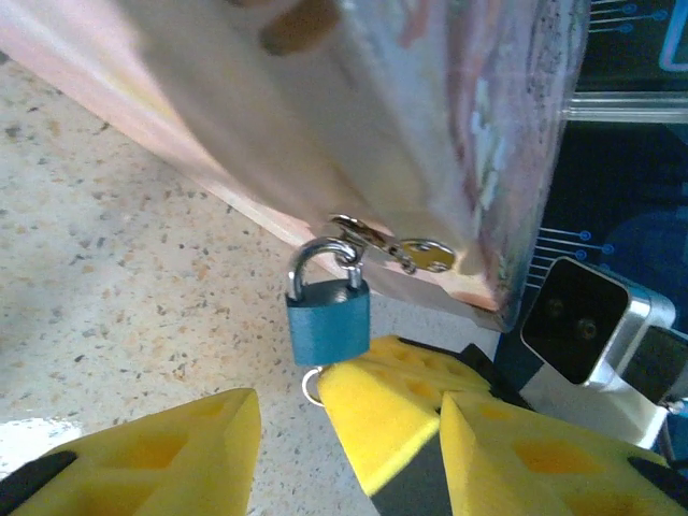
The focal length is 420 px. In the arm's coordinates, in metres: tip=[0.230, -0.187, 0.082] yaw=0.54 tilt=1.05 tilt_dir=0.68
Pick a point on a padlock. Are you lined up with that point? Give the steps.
Padlock: at (328, 312)
Spot straight below the gripper: (147, 328)
Offset right in the image: about 0.021 m
Offset up in the image: about 0.010 m
Image right, in the arm's axes = (cos(yaw), sin(yaw)) = (cos(0.54), sin(0.54)) = (0.858, 0.514)
Image up, in the arm's axes = (-sin(yaw), cos(yaw)) = (-0.514, 0.858)
Move = offset right * image right + offset up * image up = 0.021 * (0.858, 0.514) + 0.010 * (-0.514, 0.858) = (0.013, 0.019) m
Target = tip + move = (0.230, -0.187) + (0.013, 0.019) = (0.243, -0.168) m
Distance to move = sqrt(0.013^2 + 0.019^2) = 0.023 m
Lined up (within 0.02 m)? 0.023 >= 0.02, so no
